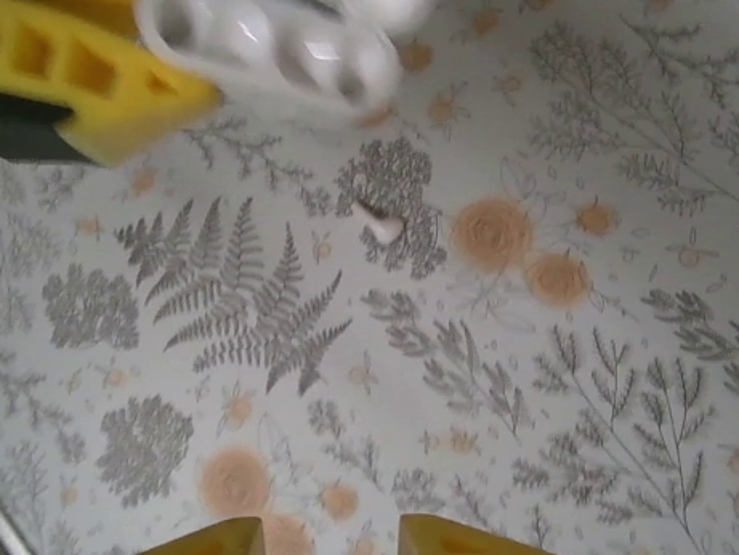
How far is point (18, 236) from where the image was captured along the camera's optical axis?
15.28 inches

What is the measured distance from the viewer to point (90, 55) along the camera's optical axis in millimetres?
136

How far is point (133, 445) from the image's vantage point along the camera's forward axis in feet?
1.131

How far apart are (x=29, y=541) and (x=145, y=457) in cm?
8.6

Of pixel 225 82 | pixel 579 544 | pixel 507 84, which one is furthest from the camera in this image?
pixel 507 84

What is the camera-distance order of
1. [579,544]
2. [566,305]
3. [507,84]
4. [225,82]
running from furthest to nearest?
[507,84] → [566,305] → [579,544] → [225,82]

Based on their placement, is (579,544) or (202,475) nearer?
(579,544)

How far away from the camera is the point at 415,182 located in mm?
357

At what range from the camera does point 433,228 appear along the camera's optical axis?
34.9cm

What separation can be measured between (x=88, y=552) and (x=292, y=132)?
0.883 ft

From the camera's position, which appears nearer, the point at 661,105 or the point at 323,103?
the point at 323,103

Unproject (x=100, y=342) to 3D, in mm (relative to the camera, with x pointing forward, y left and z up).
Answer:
(363, 161, -39)

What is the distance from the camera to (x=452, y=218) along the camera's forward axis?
34.9 cm

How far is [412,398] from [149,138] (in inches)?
8.51

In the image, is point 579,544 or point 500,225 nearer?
point 579,544

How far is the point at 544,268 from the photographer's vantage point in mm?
335

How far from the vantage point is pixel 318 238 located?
358 millimetres

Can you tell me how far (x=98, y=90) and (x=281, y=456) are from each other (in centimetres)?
23.8

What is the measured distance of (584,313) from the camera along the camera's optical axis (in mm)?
327

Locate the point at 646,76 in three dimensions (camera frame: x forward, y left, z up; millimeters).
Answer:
(352, -149, 108)

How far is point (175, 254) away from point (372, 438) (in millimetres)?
159

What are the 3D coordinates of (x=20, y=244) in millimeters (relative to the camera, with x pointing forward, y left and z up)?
(386, 224, 21)

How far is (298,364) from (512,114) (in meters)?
0.182
